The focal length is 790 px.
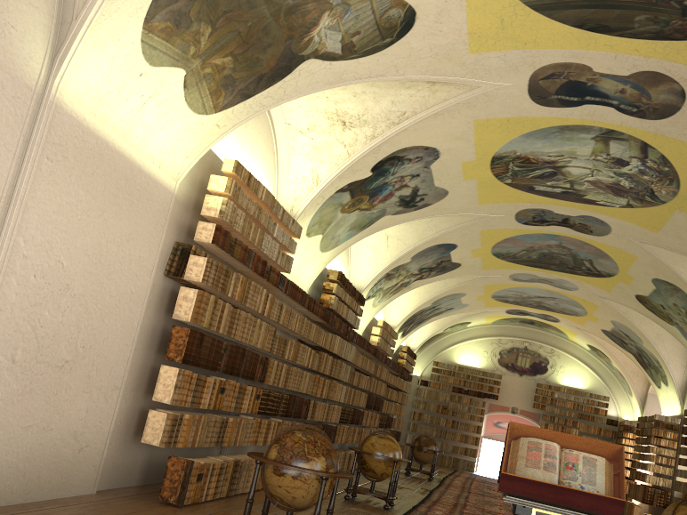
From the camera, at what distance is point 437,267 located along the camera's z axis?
25.1 metres

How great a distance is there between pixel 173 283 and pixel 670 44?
772 centimetres

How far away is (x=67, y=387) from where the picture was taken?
901cm

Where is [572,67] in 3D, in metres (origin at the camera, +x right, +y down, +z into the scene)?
(3.51, -2.92, 12.02)

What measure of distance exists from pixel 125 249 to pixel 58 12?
2998mm

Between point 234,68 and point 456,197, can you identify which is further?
point 456,197

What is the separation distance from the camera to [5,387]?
7910 mm

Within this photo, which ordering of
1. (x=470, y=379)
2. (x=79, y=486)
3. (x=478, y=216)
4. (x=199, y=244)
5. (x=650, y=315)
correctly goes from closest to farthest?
(x=79, y=486) < (x=199, y=244) < (x=478, y=216) < (x=650, y=315) < (x=470, y=379)

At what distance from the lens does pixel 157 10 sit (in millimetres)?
8342

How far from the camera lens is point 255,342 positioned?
1350 centimetres

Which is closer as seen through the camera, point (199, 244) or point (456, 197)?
point (199, 244)

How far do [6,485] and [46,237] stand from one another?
2590 millimetres

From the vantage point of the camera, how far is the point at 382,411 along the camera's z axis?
29623mm

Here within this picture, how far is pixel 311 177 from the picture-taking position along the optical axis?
49.0ft

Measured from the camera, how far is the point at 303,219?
15.5m

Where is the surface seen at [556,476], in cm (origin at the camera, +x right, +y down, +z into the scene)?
(220, 226, 810)

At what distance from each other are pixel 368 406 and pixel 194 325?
15.6 metres

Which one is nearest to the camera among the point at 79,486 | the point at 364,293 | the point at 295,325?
the point at 79,486

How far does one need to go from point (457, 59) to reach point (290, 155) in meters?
4.16

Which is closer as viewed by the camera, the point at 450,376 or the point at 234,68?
the point at 234,68

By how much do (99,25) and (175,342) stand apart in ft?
14.9

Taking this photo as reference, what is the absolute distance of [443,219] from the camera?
20.7 metres

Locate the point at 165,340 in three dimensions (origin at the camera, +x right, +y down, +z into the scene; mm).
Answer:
(-2584, 1206, 11551)
